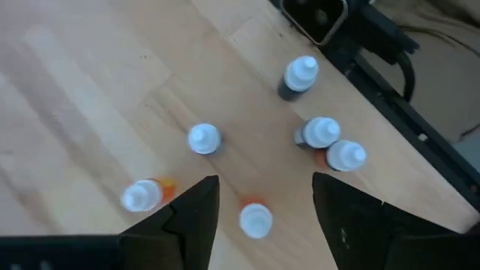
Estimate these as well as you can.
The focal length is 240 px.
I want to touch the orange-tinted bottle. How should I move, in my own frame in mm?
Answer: Left: 2 mm, then down: 27 mm, then forward: 6 mm.
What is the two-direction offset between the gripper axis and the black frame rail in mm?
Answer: Right: 95 mm, then up: 23 mm.
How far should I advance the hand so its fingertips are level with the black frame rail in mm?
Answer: 75 mm.
